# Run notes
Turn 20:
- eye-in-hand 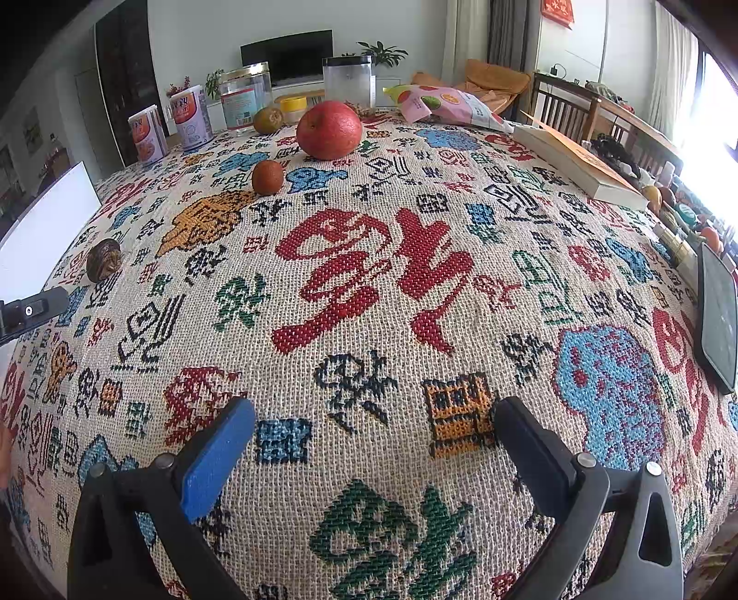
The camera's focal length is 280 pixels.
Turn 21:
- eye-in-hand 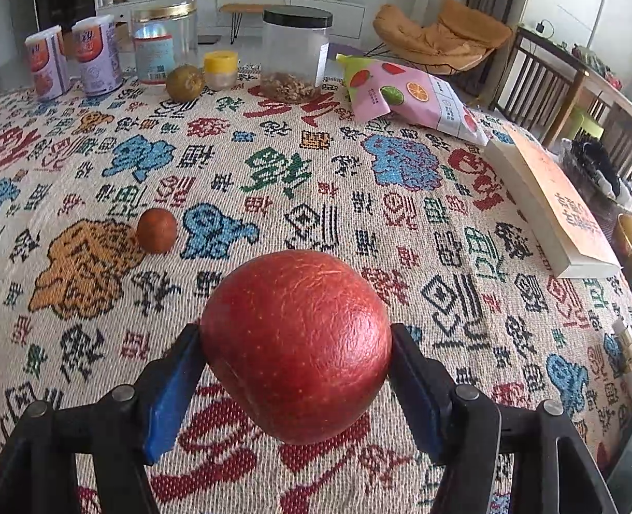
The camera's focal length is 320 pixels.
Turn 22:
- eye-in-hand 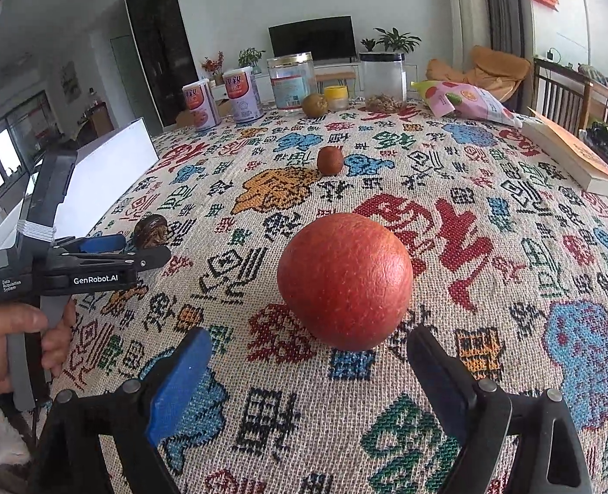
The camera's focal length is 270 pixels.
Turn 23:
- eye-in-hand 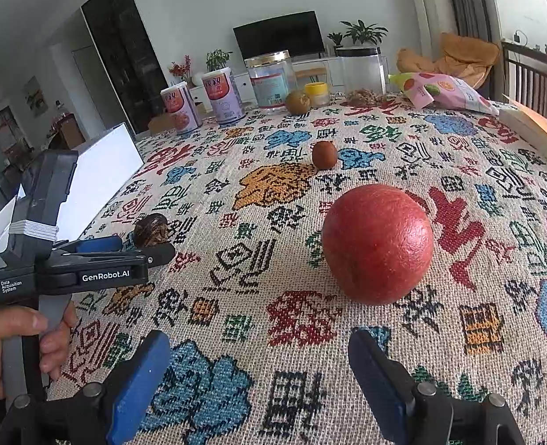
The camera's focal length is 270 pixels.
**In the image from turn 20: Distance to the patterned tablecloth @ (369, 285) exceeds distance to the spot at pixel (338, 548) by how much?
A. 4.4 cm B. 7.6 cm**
B

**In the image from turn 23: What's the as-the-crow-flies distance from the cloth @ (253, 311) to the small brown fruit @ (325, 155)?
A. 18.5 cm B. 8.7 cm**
A

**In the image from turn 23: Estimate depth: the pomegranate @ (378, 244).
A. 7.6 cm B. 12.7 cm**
B

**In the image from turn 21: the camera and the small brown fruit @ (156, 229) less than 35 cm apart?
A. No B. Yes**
B

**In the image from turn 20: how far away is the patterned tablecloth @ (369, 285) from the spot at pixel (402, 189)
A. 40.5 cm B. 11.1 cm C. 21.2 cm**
B

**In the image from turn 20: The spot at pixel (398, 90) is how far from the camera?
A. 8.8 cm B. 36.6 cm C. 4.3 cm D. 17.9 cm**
B

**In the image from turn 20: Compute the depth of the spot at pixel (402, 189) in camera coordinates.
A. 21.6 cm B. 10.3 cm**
A

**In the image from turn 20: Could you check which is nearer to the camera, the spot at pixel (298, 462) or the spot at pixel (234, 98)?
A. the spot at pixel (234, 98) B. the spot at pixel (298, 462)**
B

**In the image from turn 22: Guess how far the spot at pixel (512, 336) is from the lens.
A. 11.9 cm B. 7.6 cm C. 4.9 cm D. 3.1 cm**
A

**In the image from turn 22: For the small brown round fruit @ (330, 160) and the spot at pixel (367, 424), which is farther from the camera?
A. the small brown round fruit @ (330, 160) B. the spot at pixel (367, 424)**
A

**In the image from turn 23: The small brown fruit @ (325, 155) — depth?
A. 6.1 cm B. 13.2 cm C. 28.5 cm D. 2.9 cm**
C

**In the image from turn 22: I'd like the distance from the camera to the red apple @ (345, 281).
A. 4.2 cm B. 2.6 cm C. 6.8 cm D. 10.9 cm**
D

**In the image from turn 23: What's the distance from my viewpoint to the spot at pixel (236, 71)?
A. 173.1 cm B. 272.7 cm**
B

